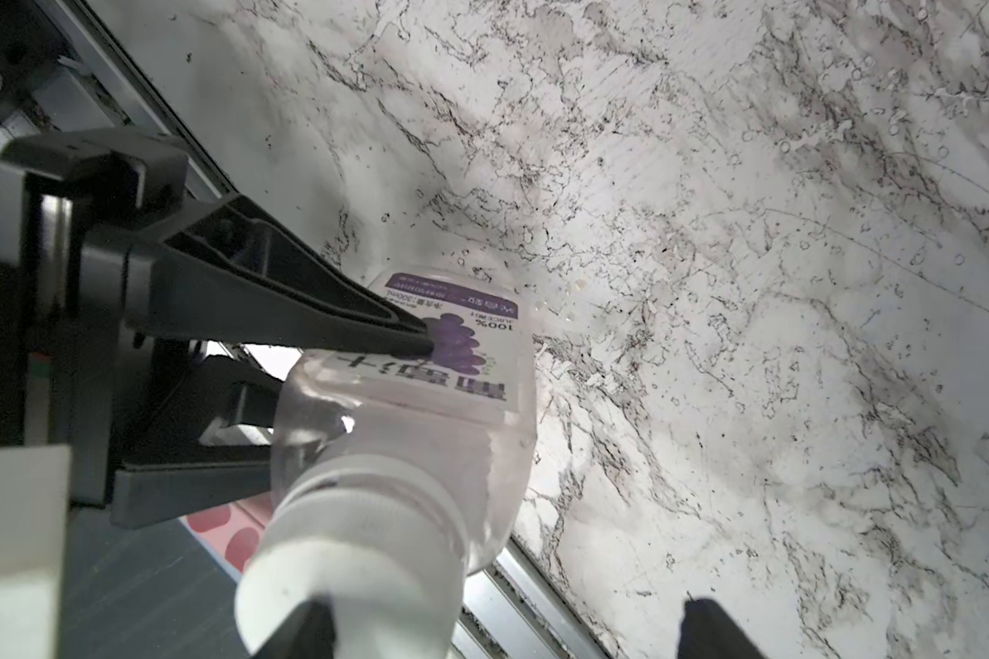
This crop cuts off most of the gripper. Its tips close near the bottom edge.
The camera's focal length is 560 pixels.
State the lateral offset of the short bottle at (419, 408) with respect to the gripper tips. 26 mm left to line up with the short bottle at (419, 408).
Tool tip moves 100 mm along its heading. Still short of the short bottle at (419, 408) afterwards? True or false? false
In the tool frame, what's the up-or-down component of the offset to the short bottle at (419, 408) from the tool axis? I'd say 2 mm up.
